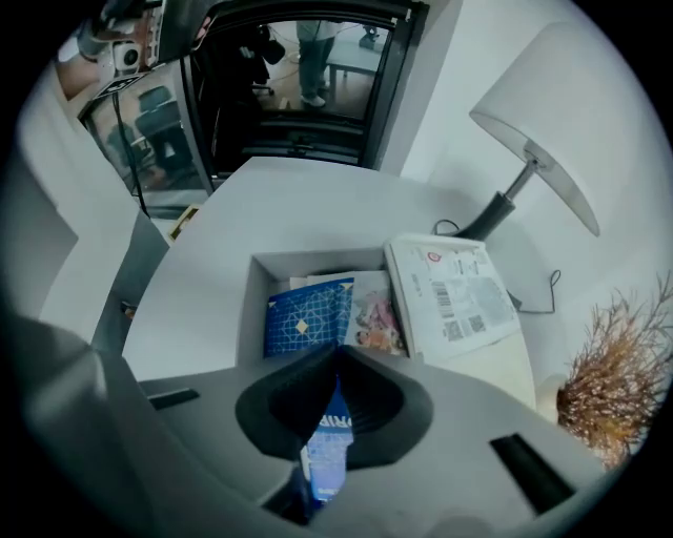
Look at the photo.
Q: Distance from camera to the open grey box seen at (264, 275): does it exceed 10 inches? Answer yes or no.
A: no
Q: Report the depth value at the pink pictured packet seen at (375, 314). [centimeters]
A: 13.5 centimeters from the camera.
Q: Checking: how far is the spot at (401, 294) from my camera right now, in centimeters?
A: I'd say 11.6 centimeters.
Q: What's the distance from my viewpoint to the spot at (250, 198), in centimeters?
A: Around 26.1 centimeters.
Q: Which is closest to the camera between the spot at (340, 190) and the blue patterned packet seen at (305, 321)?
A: The blue patterned packet seen at (305, 321).
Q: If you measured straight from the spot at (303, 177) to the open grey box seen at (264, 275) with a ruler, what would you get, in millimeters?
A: approx 275 millimeters
